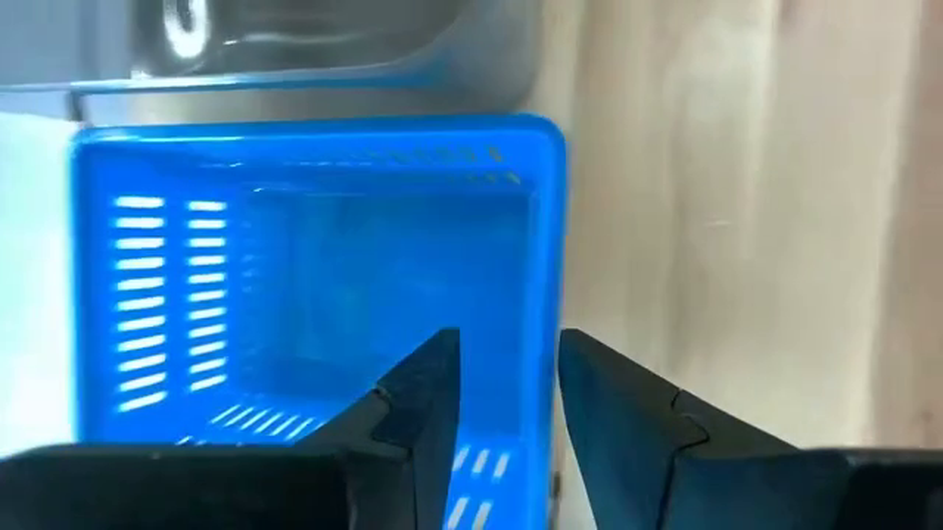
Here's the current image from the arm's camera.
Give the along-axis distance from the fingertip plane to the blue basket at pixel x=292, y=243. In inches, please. 4.9
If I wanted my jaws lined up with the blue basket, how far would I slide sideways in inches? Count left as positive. 3.9
